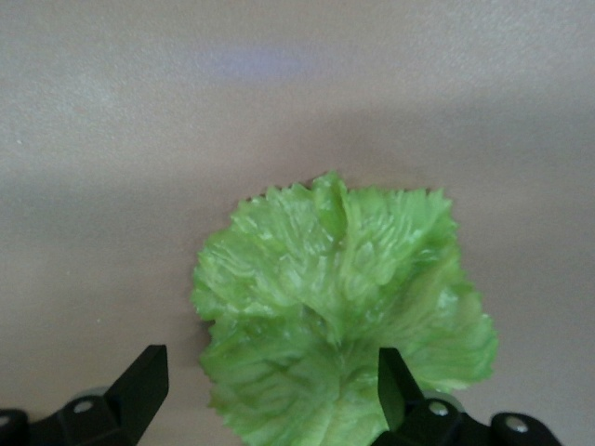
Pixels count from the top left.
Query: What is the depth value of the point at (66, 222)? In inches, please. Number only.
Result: 5.9
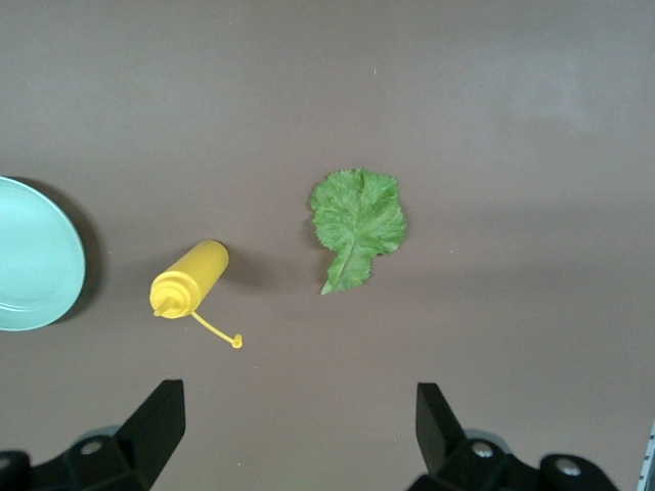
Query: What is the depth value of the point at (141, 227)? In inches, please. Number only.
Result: 19.7
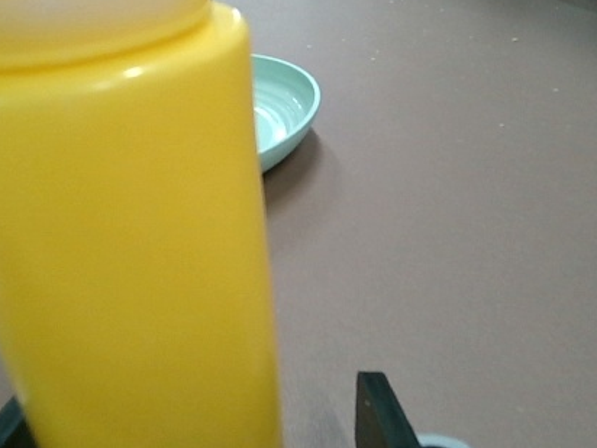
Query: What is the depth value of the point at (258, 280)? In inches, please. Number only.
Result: 3.4
